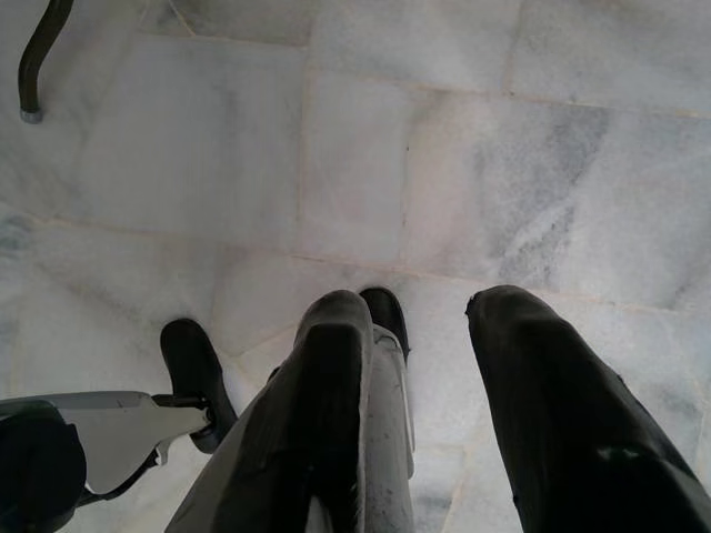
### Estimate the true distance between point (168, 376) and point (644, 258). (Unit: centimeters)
That's roughly 69.7 cm.

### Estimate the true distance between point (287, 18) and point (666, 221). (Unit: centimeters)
That's roughly 59.0 cm.

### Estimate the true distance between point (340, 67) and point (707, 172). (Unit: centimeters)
That's roughly 51.1 cm.

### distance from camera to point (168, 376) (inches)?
About 26.4 in.

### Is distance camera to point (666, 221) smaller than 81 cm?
yes

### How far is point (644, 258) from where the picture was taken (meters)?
0.598 m from the camera.

